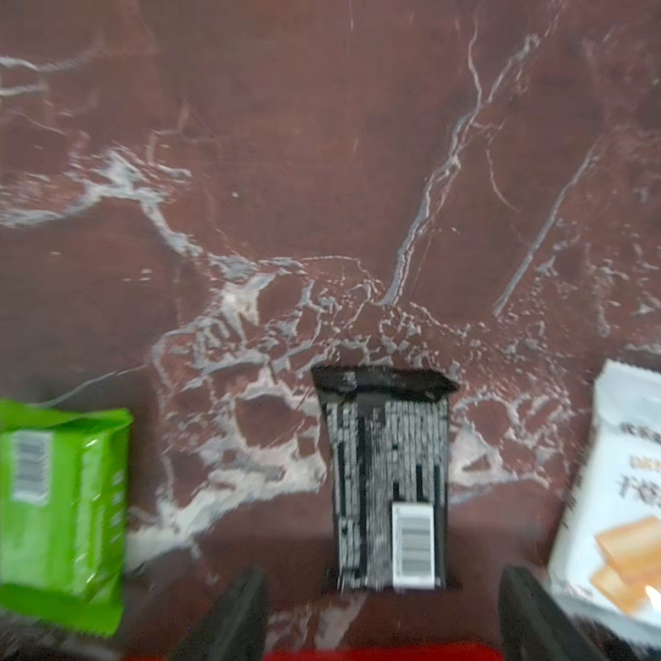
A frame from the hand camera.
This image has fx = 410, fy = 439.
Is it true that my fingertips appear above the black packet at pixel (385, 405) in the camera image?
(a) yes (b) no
b
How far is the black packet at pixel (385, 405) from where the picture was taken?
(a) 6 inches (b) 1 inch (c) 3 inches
a
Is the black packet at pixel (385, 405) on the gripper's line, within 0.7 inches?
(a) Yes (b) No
a
